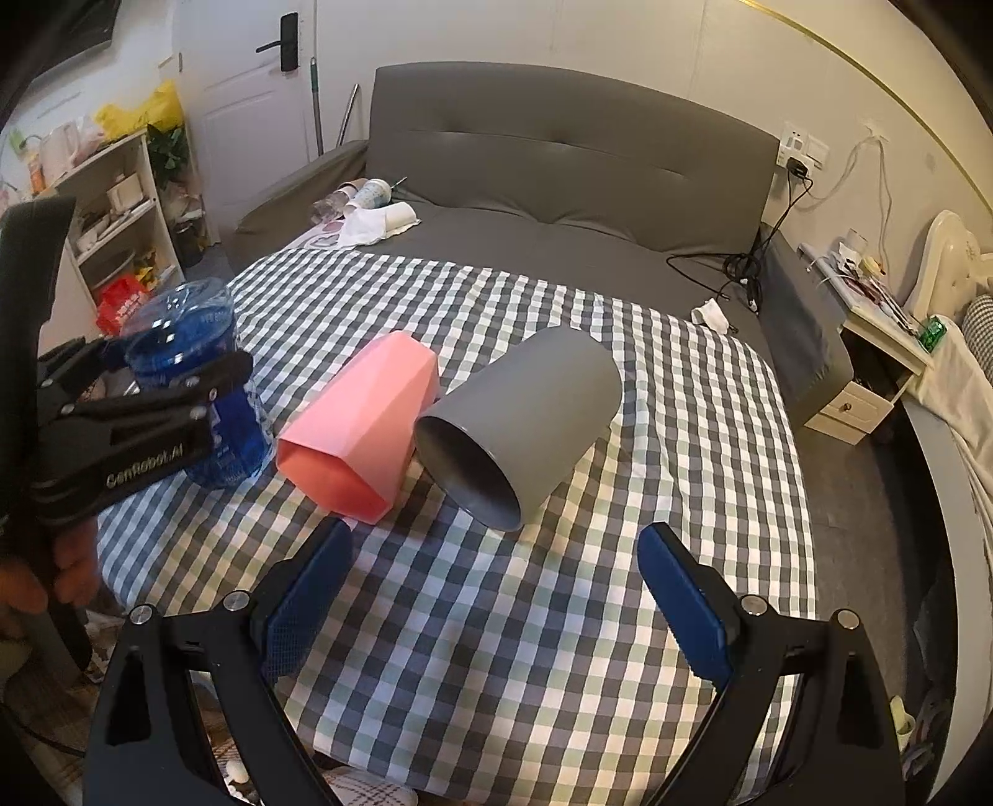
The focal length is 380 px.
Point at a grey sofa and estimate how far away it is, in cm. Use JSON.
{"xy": [559, 186], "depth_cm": 87.0}
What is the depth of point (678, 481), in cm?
22.2
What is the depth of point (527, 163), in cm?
85.3
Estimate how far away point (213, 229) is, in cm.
139.7
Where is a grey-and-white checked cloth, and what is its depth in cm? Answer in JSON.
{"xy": [528, 620], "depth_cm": 16.6}
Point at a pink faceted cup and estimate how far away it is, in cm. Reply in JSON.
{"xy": [360, 422], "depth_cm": 16.2}
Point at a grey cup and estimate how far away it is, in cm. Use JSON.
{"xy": [522, 422], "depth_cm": 16.0}
